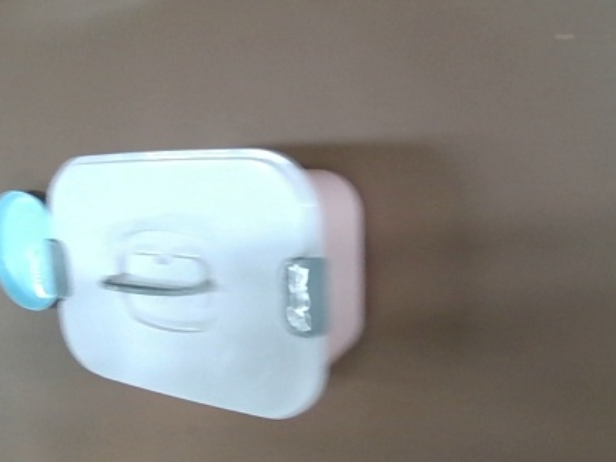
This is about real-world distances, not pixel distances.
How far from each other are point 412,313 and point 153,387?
0.276m

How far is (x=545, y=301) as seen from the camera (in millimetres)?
525

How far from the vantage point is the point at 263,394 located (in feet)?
1.676

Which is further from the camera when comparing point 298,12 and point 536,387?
point 298,12

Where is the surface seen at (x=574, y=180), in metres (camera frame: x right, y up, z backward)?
(0.227, 0.042, -0.502)

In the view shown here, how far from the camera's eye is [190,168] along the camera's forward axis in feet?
1.694

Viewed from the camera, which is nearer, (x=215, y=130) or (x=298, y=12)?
(x=298, y=12)

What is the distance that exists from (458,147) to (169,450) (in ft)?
1.903

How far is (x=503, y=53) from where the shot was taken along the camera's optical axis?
0.520 metres

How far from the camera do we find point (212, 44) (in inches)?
26.67

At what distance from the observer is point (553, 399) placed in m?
0.531

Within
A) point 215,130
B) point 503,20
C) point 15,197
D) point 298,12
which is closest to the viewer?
point 503,20

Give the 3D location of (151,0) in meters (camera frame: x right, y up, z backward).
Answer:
(-0.187, 0.274, -0.716)

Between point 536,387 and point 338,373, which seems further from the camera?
point 338,373

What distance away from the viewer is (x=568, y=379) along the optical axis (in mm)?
522

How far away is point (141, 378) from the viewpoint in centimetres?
59.4

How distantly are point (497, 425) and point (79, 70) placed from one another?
681mm

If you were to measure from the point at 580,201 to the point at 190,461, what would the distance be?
602mm

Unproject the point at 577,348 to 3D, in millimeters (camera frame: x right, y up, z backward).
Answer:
(240, -105, -515)

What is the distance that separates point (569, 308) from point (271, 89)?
37.4 cm

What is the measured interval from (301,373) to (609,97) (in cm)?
33.8

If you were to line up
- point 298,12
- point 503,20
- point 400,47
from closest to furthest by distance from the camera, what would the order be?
point 503,20 < point 400,47 < point 298,12

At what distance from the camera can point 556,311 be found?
1.710 feet
